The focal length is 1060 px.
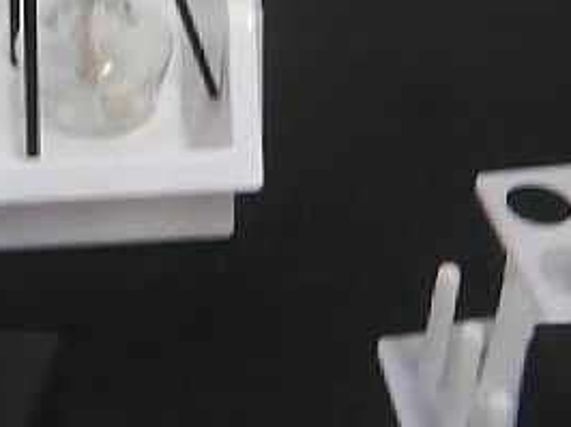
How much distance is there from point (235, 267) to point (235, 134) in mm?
73

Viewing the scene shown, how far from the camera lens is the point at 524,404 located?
0.374 feet

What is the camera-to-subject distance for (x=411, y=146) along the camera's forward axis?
55.2cm

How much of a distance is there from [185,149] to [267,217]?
2.54 inches

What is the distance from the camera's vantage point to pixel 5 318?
46.5cm

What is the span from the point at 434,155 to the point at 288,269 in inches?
4.31

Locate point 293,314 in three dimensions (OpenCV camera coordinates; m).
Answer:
(0.004, 0.044, 0.470)

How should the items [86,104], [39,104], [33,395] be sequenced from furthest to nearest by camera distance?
[86,104] > [39,104] > [33,395]

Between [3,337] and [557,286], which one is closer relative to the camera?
[3,337]

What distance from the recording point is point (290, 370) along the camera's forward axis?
0.448m

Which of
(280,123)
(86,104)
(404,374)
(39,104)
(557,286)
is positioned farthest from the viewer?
(280,123)

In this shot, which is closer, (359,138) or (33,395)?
(33,395)

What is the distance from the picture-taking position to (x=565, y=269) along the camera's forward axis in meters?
0.360

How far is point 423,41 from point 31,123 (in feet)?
0.815

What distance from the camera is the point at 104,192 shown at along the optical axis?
0.440m

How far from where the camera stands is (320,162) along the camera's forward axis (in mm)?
542

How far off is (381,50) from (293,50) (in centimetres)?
5.1

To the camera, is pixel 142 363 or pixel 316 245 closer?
pixel 142 363

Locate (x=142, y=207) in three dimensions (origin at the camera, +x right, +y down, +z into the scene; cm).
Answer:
(-6.3, -0.3, 47.5)

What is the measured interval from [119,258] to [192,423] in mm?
95

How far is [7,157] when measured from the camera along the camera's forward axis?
51.9 centimetres

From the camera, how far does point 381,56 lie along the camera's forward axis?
0.610m

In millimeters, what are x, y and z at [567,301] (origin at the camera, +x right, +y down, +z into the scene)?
(91, 28, 345)
